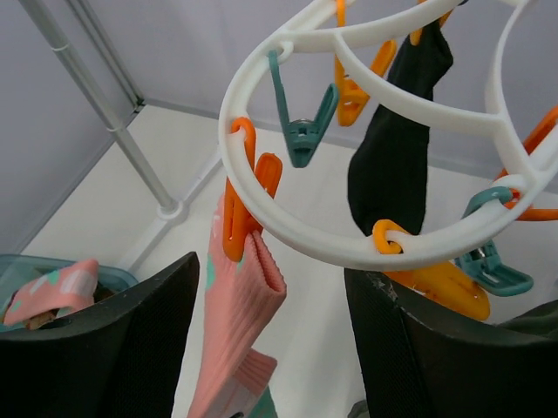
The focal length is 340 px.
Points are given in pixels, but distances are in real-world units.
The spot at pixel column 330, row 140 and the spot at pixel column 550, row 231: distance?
43.9 cm
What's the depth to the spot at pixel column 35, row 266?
60.1 cm
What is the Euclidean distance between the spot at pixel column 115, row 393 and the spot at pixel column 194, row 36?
75.3 cm
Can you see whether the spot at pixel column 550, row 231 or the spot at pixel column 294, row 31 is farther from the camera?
the spot at pixel column 550, row 231
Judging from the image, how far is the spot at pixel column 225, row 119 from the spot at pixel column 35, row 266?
63.1 cm
